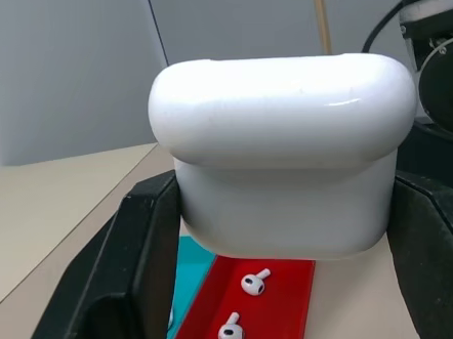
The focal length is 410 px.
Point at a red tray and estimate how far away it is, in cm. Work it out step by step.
Location: (273, 316)
Edges: (184, 321), (304, 326)
Size in pixels = sqrt((304 - 184)^2 + (326 - 321)^2) = 120 px
Actual size: about 8.2 cm
Distance from the camera = focal length * actual size / size in pixels = 410 * 8.2 / 120 = 28.0 cm
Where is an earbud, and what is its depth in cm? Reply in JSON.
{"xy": [232, 334], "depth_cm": 27.2}
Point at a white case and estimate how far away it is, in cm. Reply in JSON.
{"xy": [281, 144], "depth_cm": 7.4}
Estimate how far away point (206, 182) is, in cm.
8.9
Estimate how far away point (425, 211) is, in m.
0.08
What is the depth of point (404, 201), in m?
0.09
